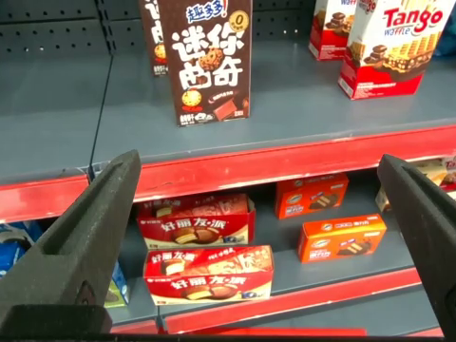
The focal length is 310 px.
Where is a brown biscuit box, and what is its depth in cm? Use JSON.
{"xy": [206, 25], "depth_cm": 31.3}
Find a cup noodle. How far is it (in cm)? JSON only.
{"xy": [398, 25], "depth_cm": 37.7}
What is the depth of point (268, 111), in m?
0.401
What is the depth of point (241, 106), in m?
0.379
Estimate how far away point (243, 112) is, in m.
0.384
